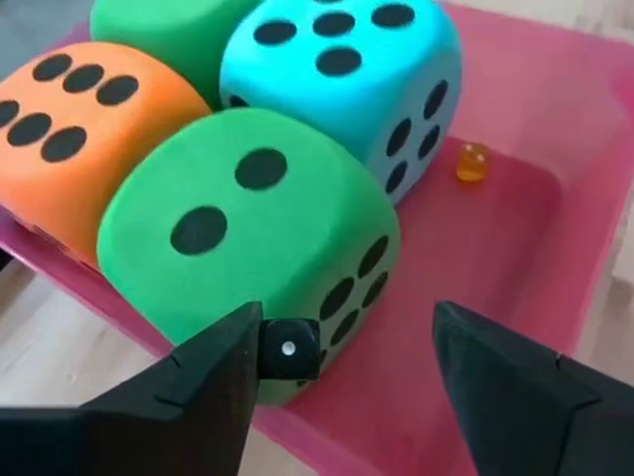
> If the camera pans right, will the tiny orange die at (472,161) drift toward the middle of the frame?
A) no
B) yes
B)
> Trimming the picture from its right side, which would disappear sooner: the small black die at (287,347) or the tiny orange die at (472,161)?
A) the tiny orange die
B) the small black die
A)
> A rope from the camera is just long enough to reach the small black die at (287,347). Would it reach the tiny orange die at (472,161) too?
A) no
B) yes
A)
